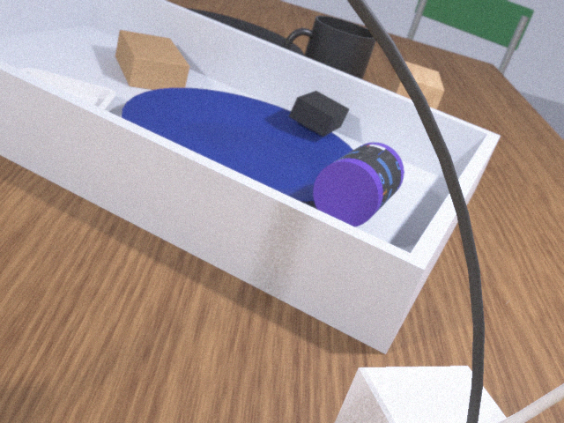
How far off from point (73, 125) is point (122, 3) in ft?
1.50

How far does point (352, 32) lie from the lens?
950 mm

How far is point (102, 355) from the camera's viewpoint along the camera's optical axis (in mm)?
399

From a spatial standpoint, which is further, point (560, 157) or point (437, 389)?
point (560, 157)

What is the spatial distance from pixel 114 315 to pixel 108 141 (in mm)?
151

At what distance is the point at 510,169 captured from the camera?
933 mm

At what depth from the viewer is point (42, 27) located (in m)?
0.88

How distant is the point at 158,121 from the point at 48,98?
7.00 inches

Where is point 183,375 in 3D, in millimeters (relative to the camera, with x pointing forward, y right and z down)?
(403, -60, 100)

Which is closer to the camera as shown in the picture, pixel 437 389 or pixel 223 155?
pixel 437 389

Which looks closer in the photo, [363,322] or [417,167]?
[363,322]

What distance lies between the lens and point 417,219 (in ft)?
2.26

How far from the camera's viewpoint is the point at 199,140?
27.58 inches

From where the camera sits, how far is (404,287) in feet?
1.49

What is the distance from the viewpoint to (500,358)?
514 millimetres

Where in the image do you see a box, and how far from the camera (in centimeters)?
[318, 113], 75.2 centimeters

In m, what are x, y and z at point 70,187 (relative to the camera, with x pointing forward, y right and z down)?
(0.551, -0.176, -0.020)

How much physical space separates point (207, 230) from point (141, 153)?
3.06 inches
